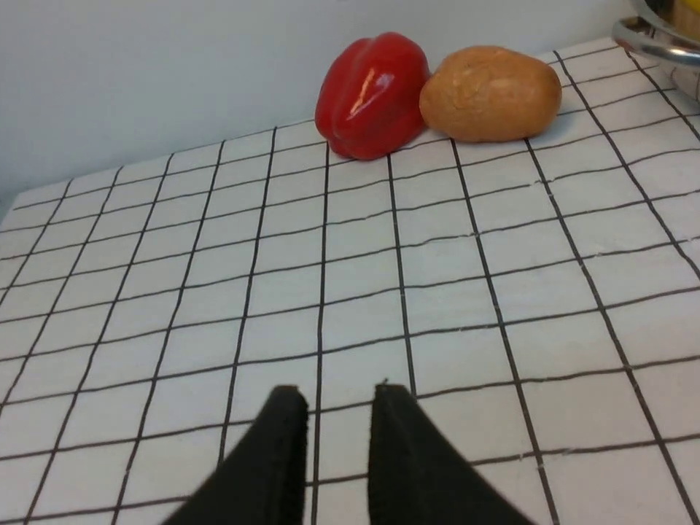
depth from camera for point (x=313, y=168)
approx. 49 cm
how about point (x=680, y=456), is it farther than 14 cm from the camera
yes
For this image, determine the depth of point (x=248, y=55).
approx. 53 cm
Along the viewing direction, how far away is point (x=15, y=267)?
approx. 48 cm
So how far away from us is point (x=476, y=367) in this picture?
approx. 31 cm
